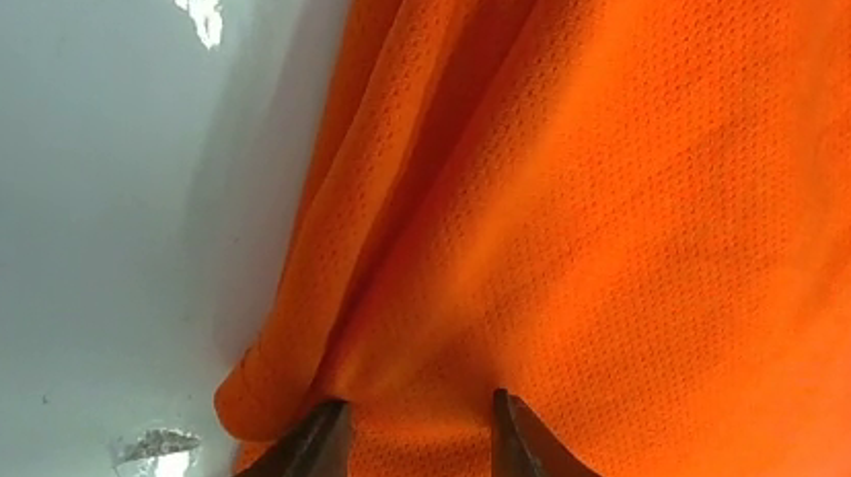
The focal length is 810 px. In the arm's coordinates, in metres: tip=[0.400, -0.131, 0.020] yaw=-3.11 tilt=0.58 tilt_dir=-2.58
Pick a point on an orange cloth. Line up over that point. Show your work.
Orange cloth: at (689, 157)
Where the gripper would land: (402, 405)
Gap right in the image ≈ 0.061 m
Gap up in the image ≈ 0.038 m
Image right, in the arm's axes = (cos(yaw), sin(yaw)) = (cos(-3.11), sin(-3.11)) = (-1.000, -0.032)
Image up, in the arm's axes = (-sin(yaw), cos(yaw)) = (0.032, -1.000)
Move = gap right · image right + gap up · image up = 0.061 · (-1.000, -0.032) + 0.038 · (0.032, -1.000) = (-0.060, -0.040) m
New position = tip + move = (0.400, -0.131) + (-0.060, -0.040) = (0.340, -0.171) m
Length of the move = √((-0.060)² + (-0.040)²) = 0.072 m
Lined up before the move (within 0.02 m)? 0.072 ≥ 0.02, so no
